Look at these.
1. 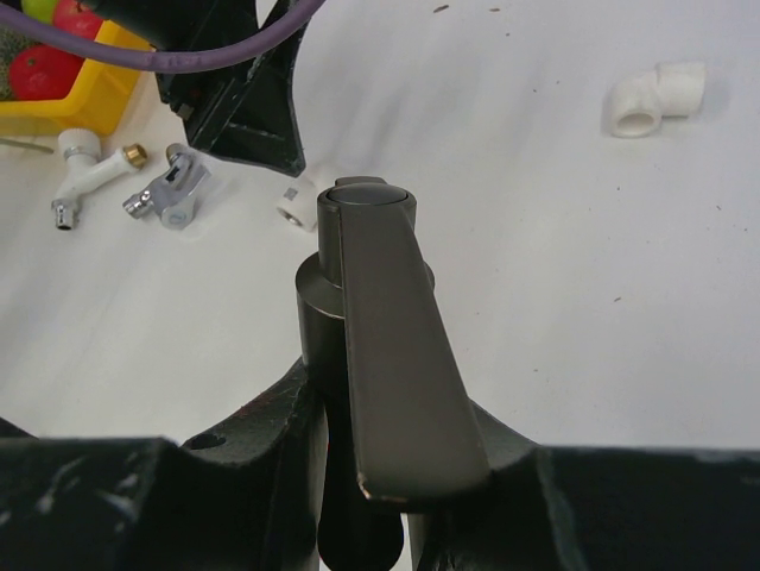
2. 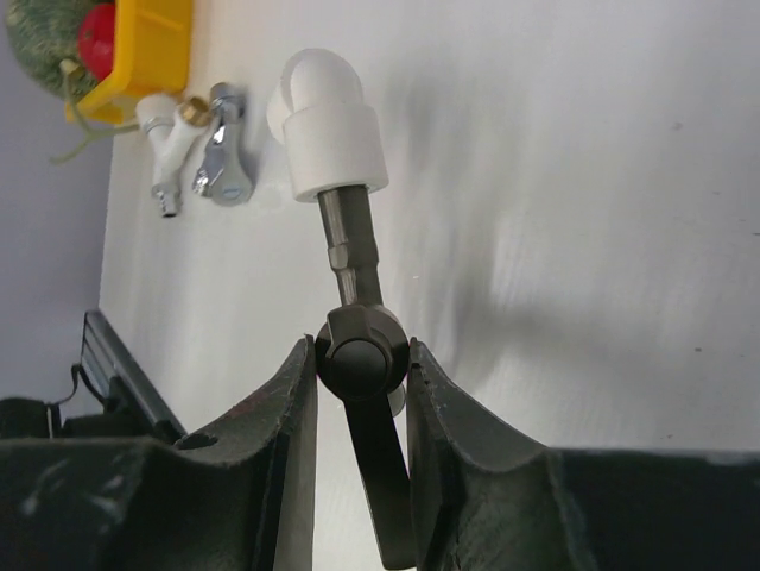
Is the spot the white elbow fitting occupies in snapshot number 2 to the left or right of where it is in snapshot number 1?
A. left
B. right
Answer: A
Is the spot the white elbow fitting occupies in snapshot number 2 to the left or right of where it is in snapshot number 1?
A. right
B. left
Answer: B
